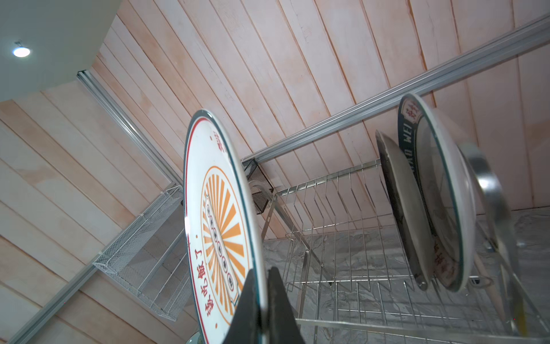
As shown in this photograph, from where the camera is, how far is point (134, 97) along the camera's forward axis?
0.740 meters

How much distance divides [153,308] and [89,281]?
213mm

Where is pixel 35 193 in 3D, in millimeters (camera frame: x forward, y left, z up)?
(568, 670, -68)

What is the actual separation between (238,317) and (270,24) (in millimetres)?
540

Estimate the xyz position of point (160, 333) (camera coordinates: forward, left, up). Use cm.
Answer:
(71.0, 37.2, -56.9)

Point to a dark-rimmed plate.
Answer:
[440, 193]

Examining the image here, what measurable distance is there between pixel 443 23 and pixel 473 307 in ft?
1.681

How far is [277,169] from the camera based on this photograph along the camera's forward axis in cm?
68.6

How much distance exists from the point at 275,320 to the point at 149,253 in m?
0.803

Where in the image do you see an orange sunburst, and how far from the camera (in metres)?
[220,226], 0.168 metres

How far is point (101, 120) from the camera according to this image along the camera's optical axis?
29.32 inches

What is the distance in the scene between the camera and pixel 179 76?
0.623 metres

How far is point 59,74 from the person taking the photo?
63.4 centimetres

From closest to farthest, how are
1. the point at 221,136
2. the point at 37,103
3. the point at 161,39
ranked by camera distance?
the point at 221,136 → the point at 161,39 → the point at 37,103

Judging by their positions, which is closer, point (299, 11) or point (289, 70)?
point (299, 11)

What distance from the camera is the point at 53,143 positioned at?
62.5 cm

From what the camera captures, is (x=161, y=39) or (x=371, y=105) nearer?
(x=371, y=105)

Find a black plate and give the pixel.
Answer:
(399, 208)

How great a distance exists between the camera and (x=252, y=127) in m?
0.631

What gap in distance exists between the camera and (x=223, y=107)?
24.77 inches
